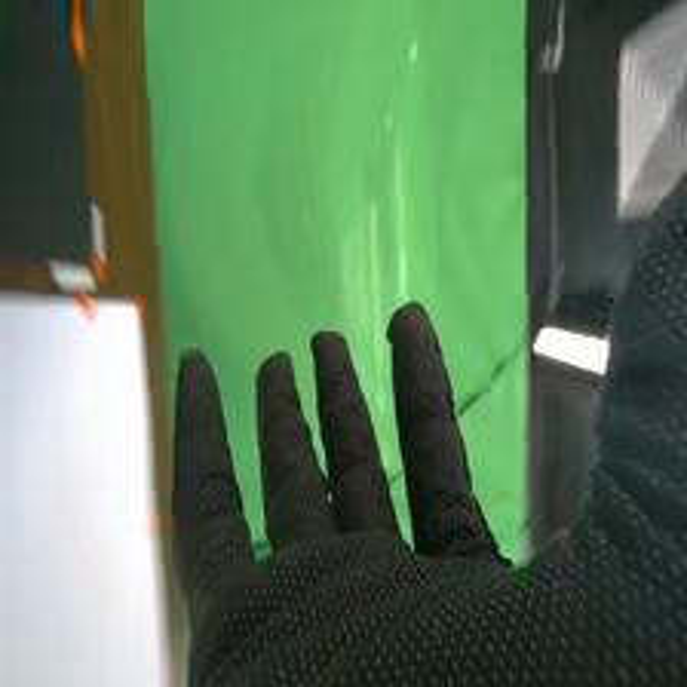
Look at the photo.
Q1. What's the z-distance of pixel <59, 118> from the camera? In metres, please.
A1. 0.288 m

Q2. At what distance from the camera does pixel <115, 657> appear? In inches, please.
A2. 12.3 in

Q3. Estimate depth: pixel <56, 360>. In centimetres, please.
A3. 26.8 cm

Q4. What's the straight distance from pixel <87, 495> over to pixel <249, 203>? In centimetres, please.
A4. 98.7 cm

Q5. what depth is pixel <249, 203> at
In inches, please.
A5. 47.6 in

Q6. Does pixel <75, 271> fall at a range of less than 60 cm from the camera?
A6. yes

